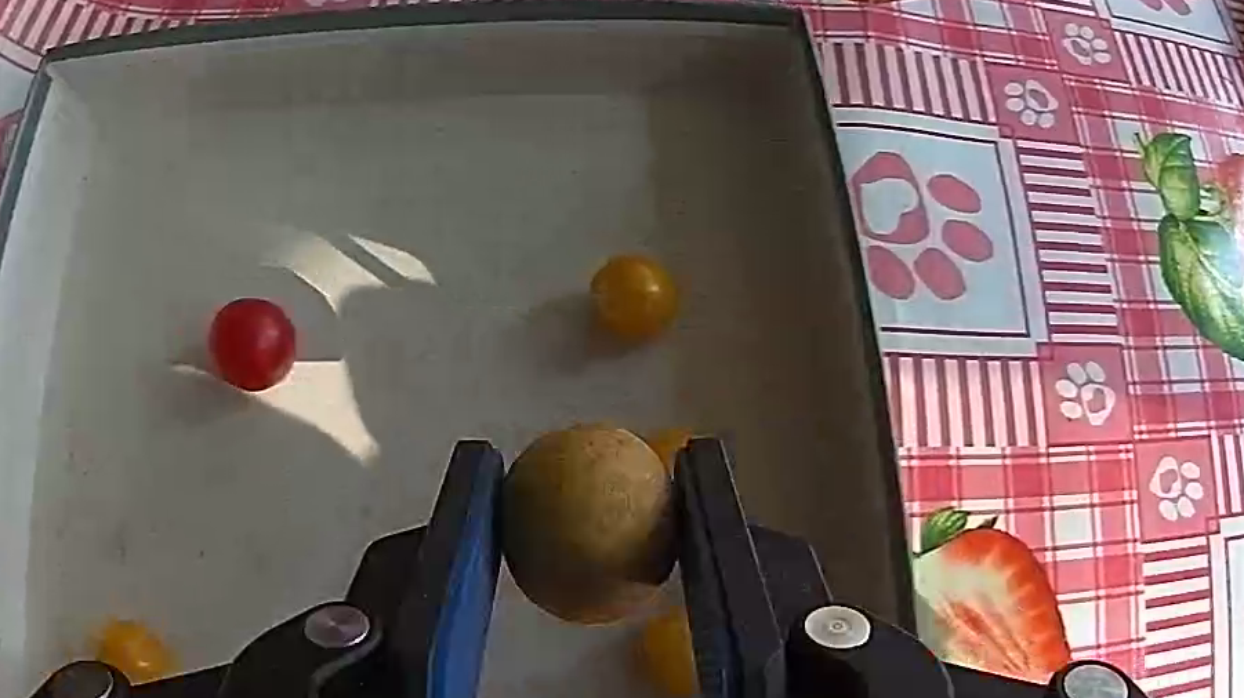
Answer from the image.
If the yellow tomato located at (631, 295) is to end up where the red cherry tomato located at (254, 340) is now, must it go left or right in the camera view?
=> Left
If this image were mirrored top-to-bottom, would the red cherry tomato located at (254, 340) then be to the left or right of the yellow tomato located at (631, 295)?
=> Left
